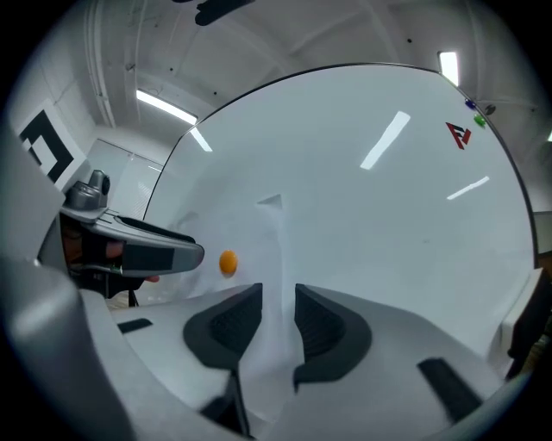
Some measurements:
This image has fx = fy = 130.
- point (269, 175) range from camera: 7 inches
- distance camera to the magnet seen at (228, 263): 6 inches
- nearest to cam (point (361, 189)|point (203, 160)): Point (361, 189)
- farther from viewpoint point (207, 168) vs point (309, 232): Point (207, 168)
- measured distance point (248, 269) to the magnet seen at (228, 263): 1 inch
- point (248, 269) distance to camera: 6 inches
